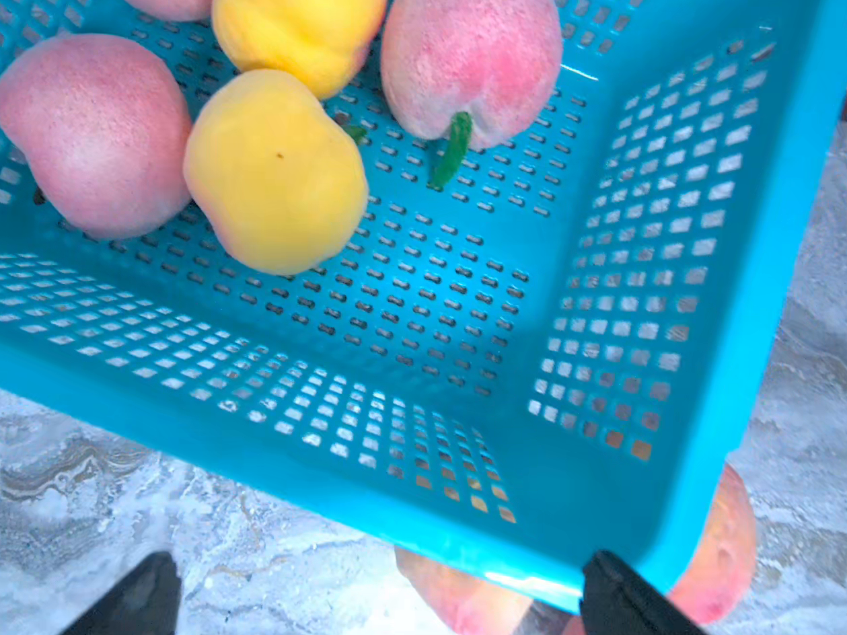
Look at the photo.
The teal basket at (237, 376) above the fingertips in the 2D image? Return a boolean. True
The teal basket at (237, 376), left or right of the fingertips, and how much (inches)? left by 2.4
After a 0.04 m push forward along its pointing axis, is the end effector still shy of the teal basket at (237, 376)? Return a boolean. True
